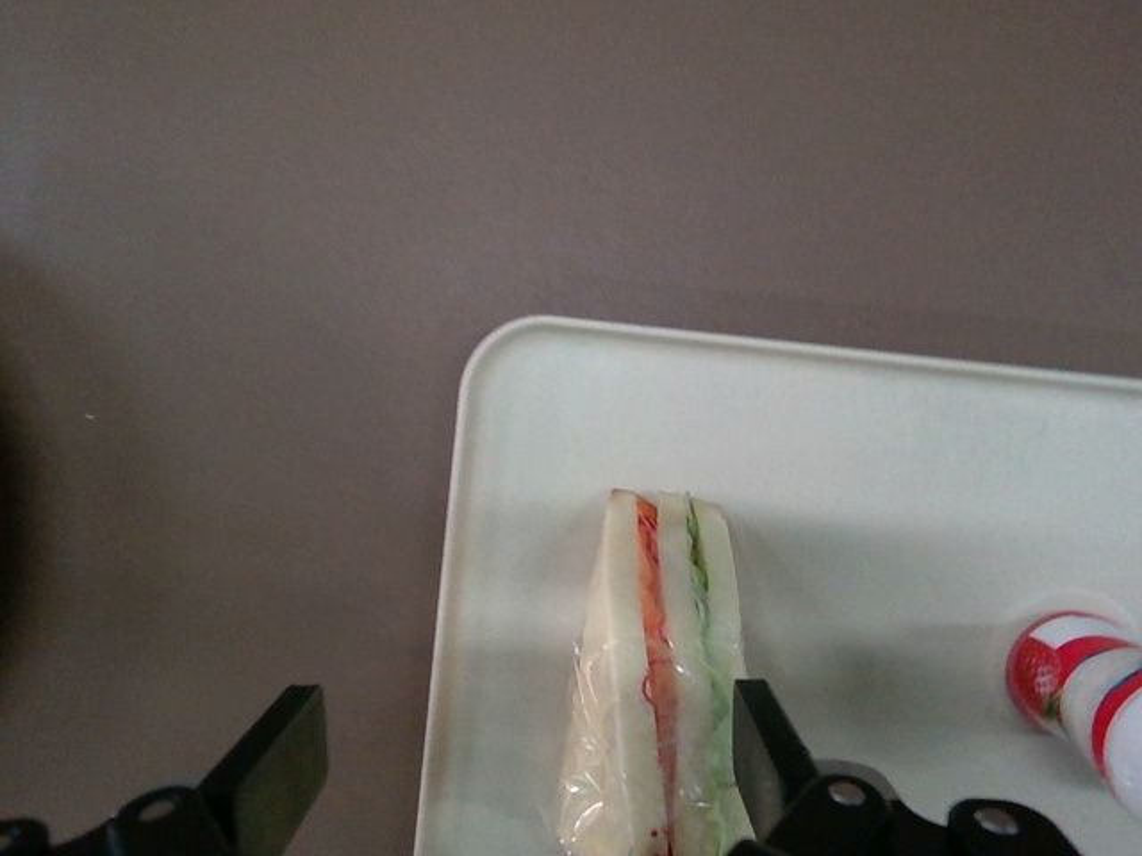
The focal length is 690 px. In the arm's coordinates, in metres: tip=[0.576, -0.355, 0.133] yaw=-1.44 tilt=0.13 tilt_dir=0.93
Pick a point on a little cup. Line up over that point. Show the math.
Little cup: at (1082, 674)
Spot straight below the gripper: (574, 540)
Offset right in the image ≈ 0.181 m
Offset up in the image ≈ -0.037 m
Image right, in the arm's axes = (cos(yaw), sin(yaw)) = (cos(-1.44), sin(-1.44)) = (0.130, -0.991)
Image up, in the arm's axes = (-sin(yaw), cos(yaw)) = (0.991, 0.130)
Move = offset right × image right + offset up × image up = 0.181 × (0.130, -0.991) + (-0.037) × (0.991, 0.130) = (-0.013, -0.184) m
Target = tip + move = (0.576, -0.355) + (-0.013, -0.184) = (0.563, -0.539) m
Length of the move = √((-0.013)² + (-0.184)²) = 0.184 m
Lined up before the move (within 0.02 m)? 0.184 ≥ 0.02, so no
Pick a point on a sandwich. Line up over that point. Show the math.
Sandwich: at (657, 687)
Spot straight below the gripper: (574, 540)
Offset right in the image ≈ 0.033 m
Offset up in the image ≈ -0.034 m
Image right, in the arm's axes = (cos(yaw), sin(yaw)) = (cos(-1.44), sin(-1.44)) = (0.130, -0.991)
Image up, in the arm's axes = (-sin(yaw), cos(yaw)) = (0.991, 0.130)
Move = offset right × image right + offset up × image up = 0.033 × (0.130, -0.991) + (-0.034) × (0.991, 0.130) = (-0.029, -0.037) m
Target = tip + move = (0.576, -0.355) + (-0.029, -0.037) = (0.547, -0.392) m
Length of the move = √((-0.029)² + (-0.037)²) = 0.047 m
Lined up before the move (within 0.02 m)? 0.047 ≥ 0.02, so no
